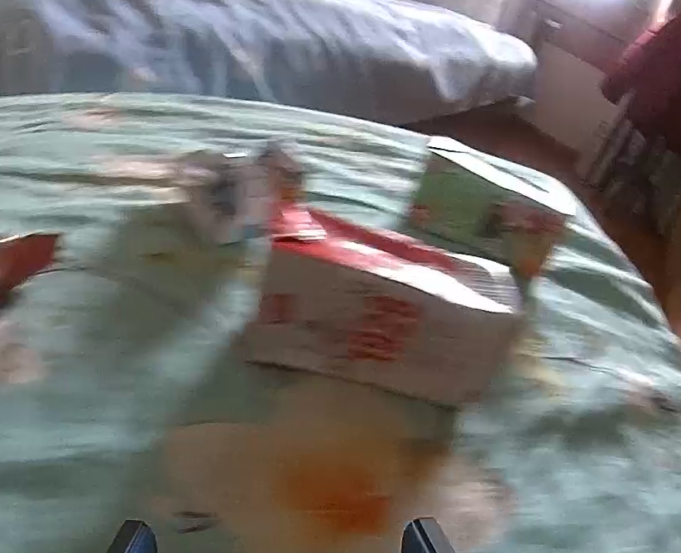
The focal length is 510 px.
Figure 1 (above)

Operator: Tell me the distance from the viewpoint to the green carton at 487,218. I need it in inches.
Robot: 11
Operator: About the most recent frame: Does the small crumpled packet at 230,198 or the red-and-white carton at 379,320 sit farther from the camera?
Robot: small crumpled packet
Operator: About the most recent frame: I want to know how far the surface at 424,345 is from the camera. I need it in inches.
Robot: 7
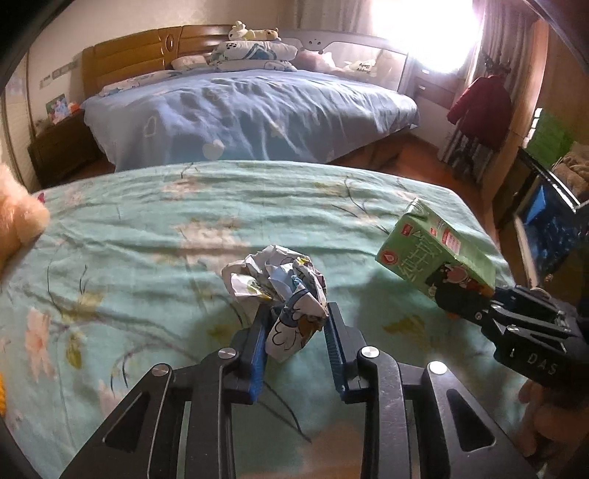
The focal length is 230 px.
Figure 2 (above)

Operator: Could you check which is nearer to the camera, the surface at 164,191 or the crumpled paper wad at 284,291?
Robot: crumpled paper wad at 284,291
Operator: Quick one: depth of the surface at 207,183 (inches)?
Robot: 8
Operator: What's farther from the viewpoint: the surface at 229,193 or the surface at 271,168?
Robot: surface at 271,168
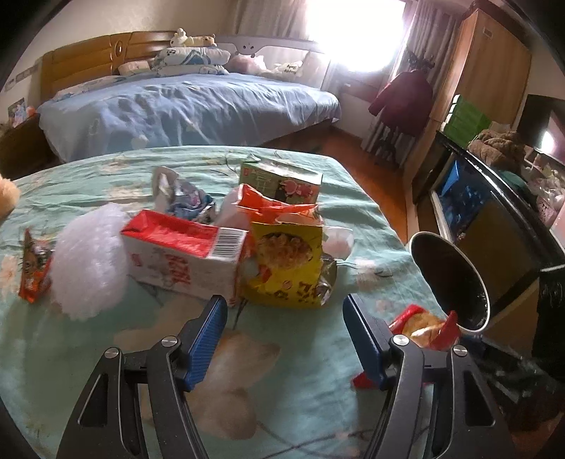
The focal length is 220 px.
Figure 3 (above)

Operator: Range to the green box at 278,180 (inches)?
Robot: 8
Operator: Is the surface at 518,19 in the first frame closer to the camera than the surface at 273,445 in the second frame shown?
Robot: No
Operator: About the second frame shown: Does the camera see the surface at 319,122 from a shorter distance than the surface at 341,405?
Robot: No
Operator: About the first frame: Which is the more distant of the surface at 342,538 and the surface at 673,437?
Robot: surface at 673,437
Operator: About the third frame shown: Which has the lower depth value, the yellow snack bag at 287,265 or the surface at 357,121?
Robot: yellow snack bag at 287,265
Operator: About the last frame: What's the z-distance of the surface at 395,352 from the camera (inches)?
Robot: 3
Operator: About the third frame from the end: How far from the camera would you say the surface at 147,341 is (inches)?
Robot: 7
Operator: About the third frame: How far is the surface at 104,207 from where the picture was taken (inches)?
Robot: 5
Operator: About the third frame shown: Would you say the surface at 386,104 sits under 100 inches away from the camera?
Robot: Yes
